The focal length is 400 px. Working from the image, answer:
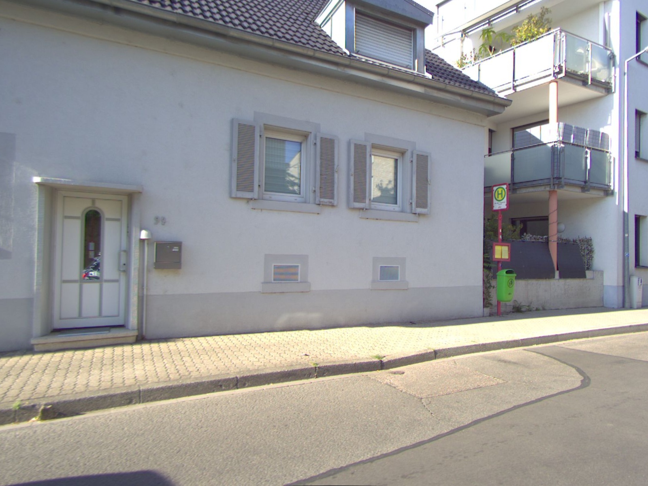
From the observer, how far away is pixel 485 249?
9957mm

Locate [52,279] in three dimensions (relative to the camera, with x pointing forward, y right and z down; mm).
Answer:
(5825, -3868, 500)

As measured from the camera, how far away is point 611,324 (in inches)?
328

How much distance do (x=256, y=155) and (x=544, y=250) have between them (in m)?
8.46

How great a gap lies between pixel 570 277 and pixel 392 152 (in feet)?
22.2

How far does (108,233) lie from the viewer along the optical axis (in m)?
6.14

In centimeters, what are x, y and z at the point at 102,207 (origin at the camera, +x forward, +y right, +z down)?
(610, -332, -51)

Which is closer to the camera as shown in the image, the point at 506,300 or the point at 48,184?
the point at 48,184

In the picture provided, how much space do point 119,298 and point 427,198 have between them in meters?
6.07

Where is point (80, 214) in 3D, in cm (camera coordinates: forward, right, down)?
(596, -356, -39)

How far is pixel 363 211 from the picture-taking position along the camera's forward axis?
7763mm

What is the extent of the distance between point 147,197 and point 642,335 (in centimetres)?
871

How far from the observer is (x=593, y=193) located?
11840 millimetres

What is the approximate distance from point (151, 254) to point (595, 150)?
39.7 ft

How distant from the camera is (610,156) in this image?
1152 cm

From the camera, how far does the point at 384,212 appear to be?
314 inches

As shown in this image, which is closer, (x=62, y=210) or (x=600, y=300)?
(x=62, y=210)

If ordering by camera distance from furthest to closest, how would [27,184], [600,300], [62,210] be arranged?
1. [600,300]
2. [62,210]
3. [27,184]

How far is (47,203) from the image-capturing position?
578 cm

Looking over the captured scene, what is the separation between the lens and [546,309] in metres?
9.15

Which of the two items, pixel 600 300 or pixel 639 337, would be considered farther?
pixel 600 300

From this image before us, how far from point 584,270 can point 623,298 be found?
4.58ft

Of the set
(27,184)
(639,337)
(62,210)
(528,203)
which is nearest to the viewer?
(27,184)
